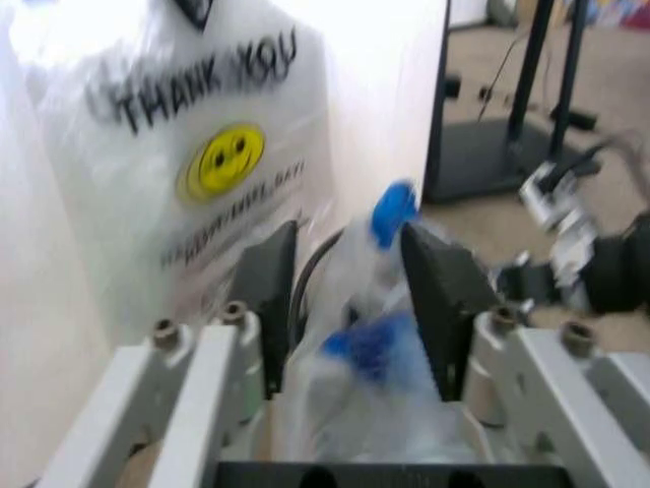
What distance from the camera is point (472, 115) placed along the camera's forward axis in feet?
5.658

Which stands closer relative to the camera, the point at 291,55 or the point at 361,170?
the point at 291,55

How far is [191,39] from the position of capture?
37.3 centimetres

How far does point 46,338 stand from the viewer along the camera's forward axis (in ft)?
1.367

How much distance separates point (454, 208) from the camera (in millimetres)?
1095

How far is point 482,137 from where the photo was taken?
4.333 feet

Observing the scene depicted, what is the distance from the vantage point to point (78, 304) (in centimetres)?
42.6

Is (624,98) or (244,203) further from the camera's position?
(624,98)

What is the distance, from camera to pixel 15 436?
436 millimetres

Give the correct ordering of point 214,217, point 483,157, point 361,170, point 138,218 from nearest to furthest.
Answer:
point 138,218, point 214,217, point 361,170, point 483,157

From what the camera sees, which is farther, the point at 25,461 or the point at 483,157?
the point at 483,157

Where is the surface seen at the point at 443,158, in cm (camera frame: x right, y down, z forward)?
(44.2, -24.0, 120.6)

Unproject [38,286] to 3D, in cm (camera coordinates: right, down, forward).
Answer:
(-34.3, 3.7, 39.2)

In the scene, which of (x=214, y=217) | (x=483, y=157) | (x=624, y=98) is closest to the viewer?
(x=214, y=217)

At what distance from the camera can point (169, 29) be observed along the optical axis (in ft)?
1.156

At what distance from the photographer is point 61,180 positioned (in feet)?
1.045

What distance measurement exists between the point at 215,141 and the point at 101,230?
0.155 meters

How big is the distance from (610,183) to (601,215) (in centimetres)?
22.1

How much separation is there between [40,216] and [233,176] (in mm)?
221

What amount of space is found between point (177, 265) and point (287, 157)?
202 mm

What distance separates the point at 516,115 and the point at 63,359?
1.572 m

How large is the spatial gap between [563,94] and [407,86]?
2.878 feet

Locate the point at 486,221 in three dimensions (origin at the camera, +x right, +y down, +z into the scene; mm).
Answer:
(521, -58, 1041)
